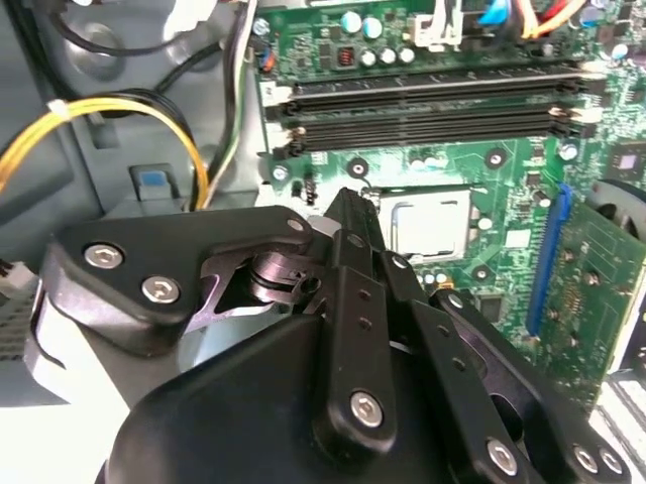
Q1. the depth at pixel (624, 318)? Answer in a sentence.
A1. In camera coordinates, pixel (624, 318) has a depth of 180 mm.

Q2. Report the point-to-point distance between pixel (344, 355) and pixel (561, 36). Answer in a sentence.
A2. The actual distance between pixel (344, 355) and pixel (561, 36) is close to 201 mm.

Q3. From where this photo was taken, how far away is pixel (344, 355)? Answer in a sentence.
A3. Looking through the camera, pixel (344, 355) is about 72 mm away.

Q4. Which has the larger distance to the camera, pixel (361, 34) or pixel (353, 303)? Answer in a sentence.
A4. Given pixel (361, 34) and pixel (353, 303), the farther one from the lens is pixel (361, 34).

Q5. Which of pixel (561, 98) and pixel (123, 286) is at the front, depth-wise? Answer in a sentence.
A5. When pixel (561, 98) and pixel (123, 286) are compared by distance to the camera, the closer is pixel (123, 286).

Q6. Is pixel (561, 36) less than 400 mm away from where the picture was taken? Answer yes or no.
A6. Yes

